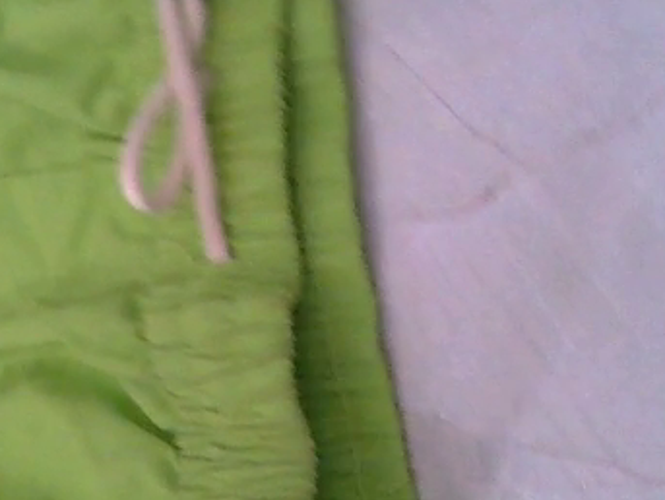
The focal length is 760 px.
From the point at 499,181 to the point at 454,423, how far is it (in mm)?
60

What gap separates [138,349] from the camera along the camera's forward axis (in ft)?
0.692

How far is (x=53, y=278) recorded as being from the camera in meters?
0.240

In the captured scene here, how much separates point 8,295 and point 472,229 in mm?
162

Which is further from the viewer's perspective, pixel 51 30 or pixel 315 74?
pixel 51 30

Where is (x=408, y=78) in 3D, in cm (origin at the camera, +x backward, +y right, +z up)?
(-18.7, 1.7, 4.0)

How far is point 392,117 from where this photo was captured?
191 millimetres

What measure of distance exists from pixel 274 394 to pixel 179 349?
3.0cm

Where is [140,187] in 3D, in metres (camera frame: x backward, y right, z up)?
(-0.192, -0.049, 0.016)

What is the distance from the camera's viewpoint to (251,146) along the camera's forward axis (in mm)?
192

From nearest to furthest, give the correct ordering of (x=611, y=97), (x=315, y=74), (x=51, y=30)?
1. (x=611, y=97)
2. (x=315, y=74)
3. (x=51, y=30)

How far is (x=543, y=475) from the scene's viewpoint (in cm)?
18.2

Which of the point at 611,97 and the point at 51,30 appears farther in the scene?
the point at 51,30

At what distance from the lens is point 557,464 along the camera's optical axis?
0.180 meters

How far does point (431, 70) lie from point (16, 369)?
0.570 feet

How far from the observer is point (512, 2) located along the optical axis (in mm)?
173

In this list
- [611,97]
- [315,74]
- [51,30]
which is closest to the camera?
[611,97]

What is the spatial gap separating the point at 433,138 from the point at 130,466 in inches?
4.88

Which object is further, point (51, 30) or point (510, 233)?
point (51, 30)

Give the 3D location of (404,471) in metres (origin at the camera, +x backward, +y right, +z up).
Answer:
(-0.197, 0.018, -0.057)

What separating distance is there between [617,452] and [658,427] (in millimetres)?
10

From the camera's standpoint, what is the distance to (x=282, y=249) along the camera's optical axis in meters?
0.193

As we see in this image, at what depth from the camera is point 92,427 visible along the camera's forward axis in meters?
0.226
